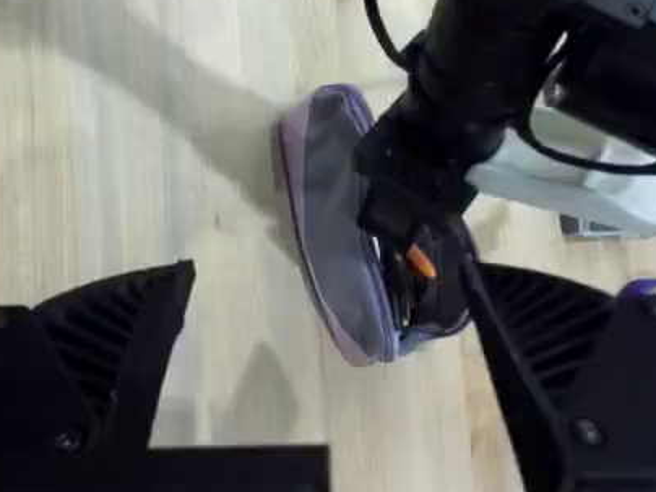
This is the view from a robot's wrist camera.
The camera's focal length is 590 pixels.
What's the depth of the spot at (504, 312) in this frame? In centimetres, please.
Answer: 14.8 cm
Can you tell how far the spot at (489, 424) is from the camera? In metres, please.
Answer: 0.540 m
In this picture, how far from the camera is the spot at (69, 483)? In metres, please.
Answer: 0.095 m
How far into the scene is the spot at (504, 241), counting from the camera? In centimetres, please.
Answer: 56.9 cm
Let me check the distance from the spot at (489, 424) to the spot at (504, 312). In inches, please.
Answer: 16.9 in
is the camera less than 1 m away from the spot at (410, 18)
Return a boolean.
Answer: True
